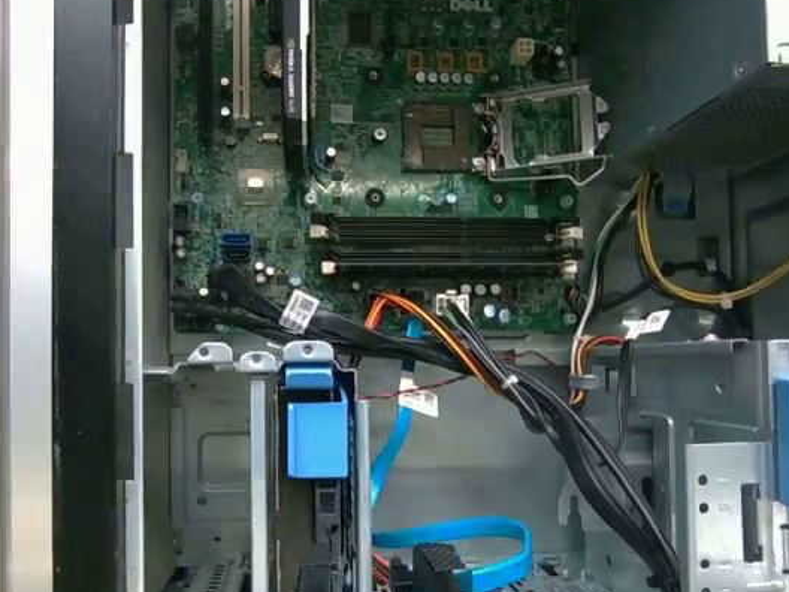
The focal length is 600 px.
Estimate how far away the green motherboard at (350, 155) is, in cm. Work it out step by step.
Actual size ~ 21.7 cm
Opposite edges: (175, 155), (549, 155)
Size in the image = 549 - 175 = 374 px
Distance = focal length * actual size / size in the image = 600 * 21.7 / 374 = 34.8 cm
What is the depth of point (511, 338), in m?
0.363
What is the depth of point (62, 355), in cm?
18.7
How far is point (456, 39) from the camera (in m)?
0.358
